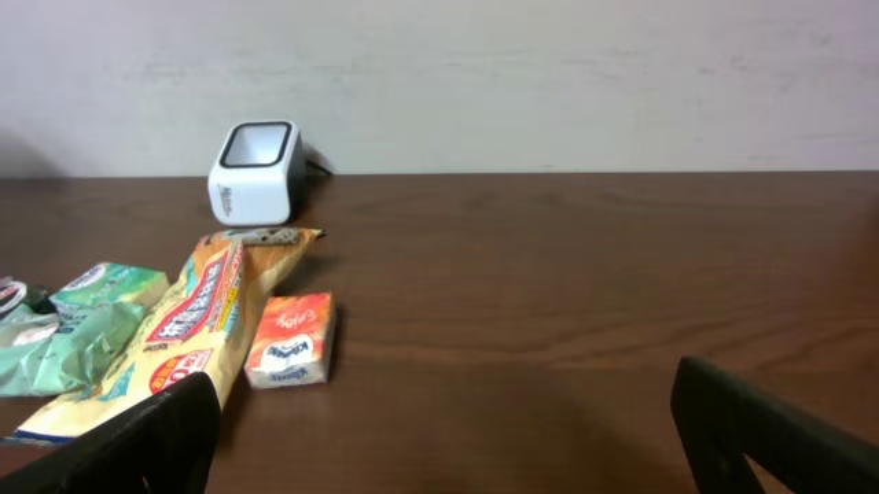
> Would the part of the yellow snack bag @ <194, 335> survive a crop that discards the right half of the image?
Yes.
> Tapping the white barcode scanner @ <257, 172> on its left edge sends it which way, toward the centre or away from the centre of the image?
Toward the centre.
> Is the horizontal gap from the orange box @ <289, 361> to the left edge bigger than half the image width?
No.
